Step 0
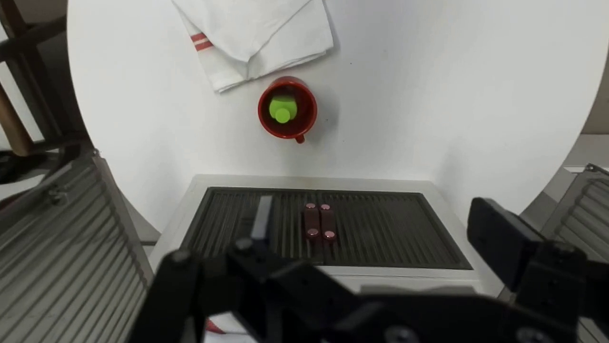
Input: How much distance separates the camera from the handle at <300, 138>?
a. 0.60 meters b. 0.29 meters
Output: a. 0.60 meters
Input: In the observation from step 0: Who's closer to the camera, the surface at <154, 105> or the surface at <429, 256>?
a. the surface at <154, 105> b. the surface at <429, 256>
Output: b. the surface at <429, 256>
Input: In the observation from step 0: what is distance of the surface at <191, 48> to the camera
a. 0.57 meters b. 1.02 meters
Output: a. 0.57 meters
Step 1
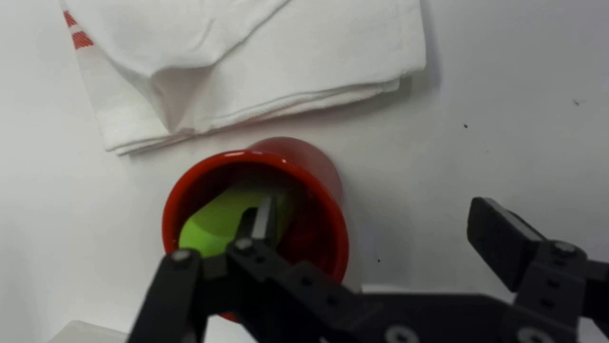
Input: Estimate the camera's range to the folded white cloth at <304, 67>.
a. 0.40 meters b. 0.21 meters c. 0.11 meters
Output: b. 0.21 meters
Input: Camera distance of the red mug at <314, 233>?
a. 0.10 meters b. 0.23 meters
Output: b. 0.23 meters
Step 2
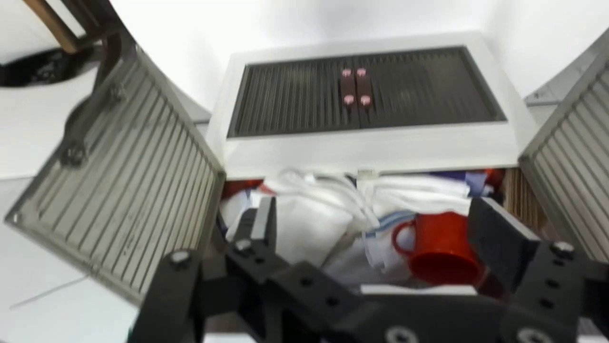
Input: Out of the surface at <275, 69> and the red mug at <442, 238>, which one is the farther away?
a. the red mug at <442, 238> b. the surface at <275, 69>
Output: b. the surface at <275, 69>
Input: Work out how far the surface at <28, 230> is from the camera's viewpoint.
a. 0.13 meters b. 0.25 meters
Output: b. 0.25 meters
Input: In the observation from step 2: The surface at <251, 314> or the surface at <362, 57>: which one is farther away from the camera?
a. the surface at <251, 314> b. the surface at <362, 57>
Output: b. the surface at <362, 57>
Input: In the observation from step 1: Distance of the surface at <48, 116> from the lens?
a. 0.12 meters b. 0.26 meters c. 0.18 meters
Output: b. 0.26 meters
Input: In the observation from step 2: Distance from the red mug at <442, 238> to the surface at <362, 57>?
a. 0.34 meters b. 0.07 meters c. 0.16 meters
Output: a. 0.34 meters
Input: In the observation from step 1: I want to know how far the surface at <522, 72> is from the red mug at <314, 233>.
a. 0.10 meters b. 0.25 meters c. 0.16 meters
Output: c. 0.16 meters
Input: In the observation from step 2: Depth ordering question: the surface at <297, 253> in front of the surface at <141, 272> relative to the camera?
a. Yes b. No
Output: b. No
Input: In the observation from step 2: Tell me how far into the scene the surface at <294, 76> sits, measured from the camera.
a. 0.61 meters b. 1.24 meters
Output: a. 0.61 meters
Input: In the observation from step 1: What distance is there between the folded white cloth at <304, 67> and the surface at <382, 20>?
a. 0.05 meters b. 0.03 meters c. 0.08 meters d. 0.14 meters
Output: a. 0.05 meters
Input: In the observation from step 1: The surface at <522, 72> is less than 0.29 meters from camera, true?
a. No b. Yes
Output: b. Yes
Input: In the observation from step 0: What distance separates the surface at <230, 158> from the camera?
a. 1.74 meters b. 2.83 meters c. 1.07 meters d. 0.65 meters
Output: d. 0.65 meters
